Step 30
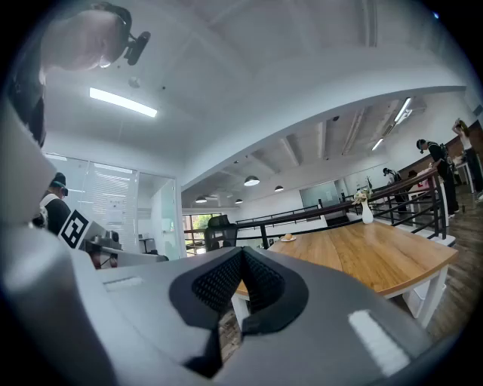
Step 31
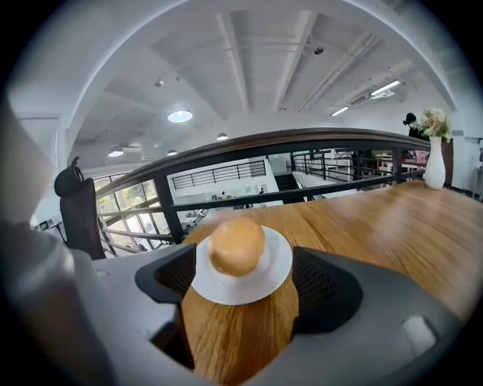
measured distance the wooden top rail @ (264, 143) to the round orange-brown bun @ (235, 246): 0.35 m
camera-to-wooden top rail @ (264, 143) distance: 0.37 m
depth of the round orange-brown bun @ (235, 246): 0.13 m
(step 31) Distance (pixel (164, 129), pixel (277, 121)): 5.69 m
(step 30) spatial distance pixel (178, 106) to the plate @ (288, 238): 3.27 m
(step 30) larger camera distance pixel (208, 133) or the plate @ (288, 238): Pixel (208, 133)
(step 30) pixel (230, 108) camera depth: 2.28 m
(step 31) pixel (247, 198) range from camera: 0.46 m
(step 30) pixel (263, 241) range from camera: 1.53 m
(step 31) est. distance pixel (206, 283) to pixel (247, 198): 0.35 m
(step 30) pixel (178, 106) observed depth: 2.05 m
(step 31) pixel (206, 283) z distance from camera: 0.12 m
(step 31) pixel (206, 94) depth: 3.37 m
